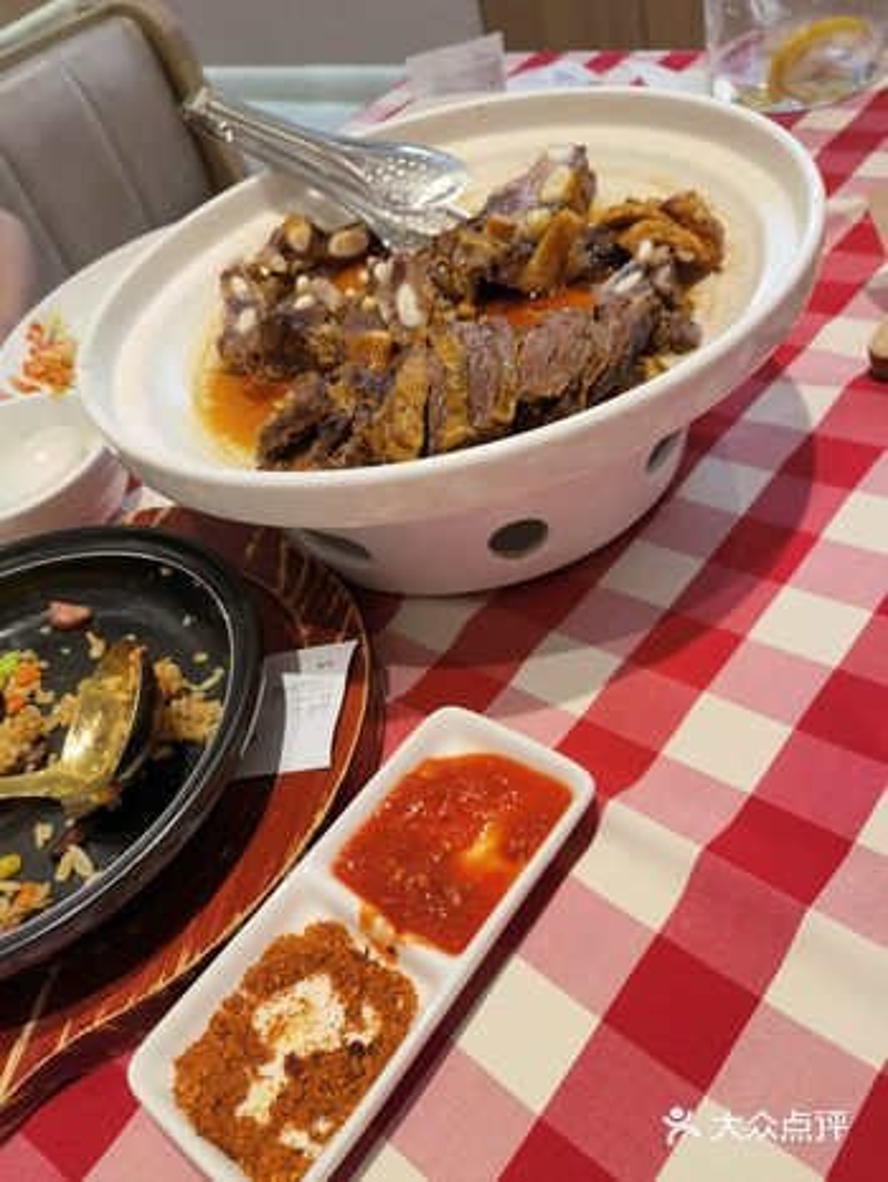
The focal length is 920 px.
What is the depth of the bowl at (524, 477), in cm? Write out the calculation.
Endpoints: (121, 459), (820, 174)
Physical span ≈ 35.7 cm
Span in the image = √((820 − 121)² + (459 − 174)²) = 755 px
Depth = focal length × physical span ÷ span in the image = 920 × 35.7 ÷ 755 = 43.5 cm
